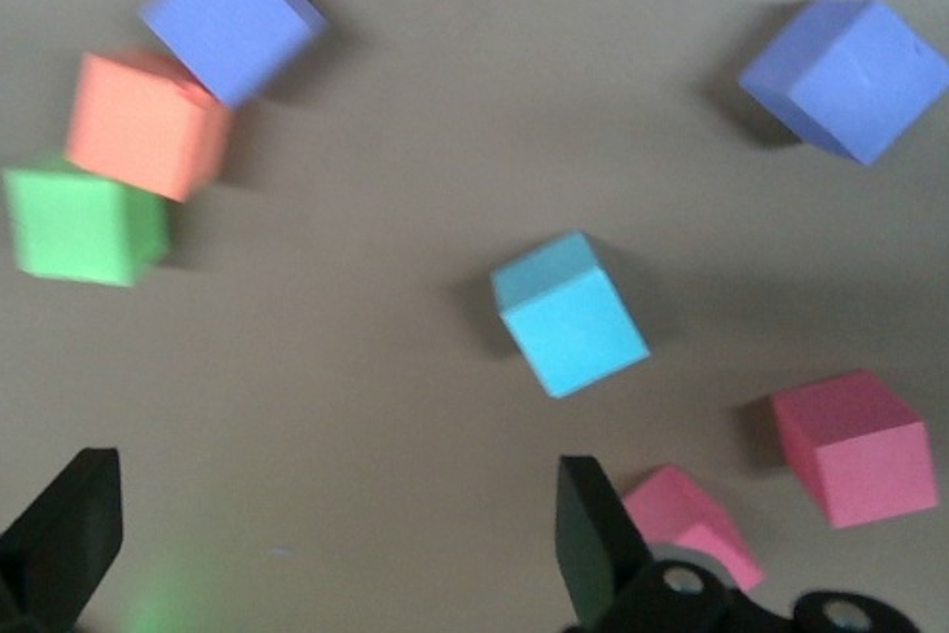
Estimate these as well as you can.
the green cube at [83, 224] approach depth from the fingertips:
243 millimeters.
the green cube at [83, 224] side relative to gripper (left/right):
Left.
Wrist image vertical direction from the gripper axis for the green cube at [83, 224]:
Up.
